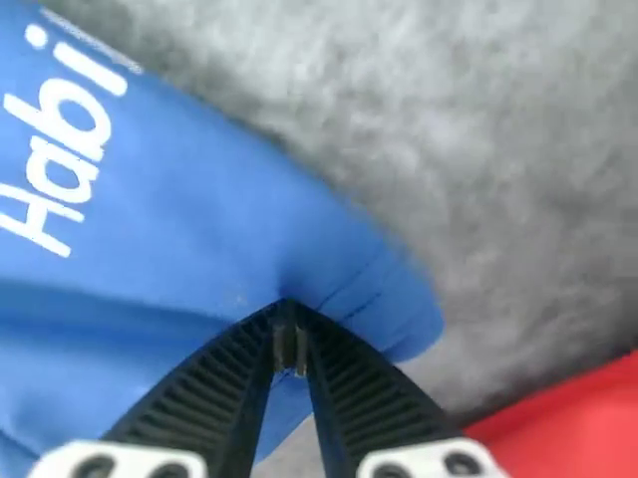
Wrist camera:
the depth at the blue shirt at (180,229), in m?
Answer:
0.11 m.
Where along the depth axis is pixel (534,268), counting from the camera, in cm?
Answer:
11 cm.
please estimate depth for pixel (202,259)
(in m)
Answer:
0.11 m.
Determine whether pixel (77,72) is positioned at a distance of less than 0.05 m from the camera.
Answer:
Nope.
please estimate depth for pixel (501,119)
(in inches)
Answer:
4 in.
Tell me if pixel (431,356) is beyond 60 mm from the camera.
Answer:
Yep.
